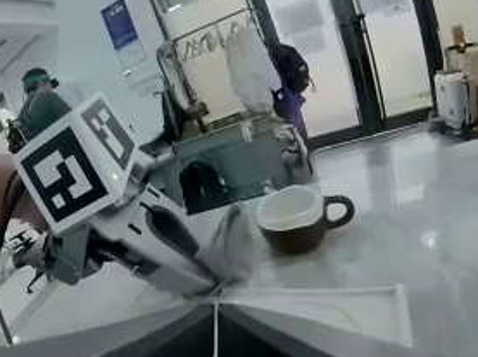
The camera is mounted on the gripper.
Input: How much is the width of the cup? Answer in a sentence.
Output: The span of the cup from edge to edge is 0.10 meters.
Input: How far apart are the cup at [292, 219] and the cloth at [254, 78] in real space, point to point? Answer in a sentence.
Output: The vector from the cup at [292, 219] to the cloth at [254, 78] has a length of 2.05 meters.
Input: Depth reading at the cloth at [254, 78]? Answer in a sentence.
Output: Along the camera's viewing axis, the cloth at [254, 78] is 2.16 meters out.
Input: Let me know the depth of the cup. Tell me briefly.
Output: The cup is at a depth of 0.32 meters.
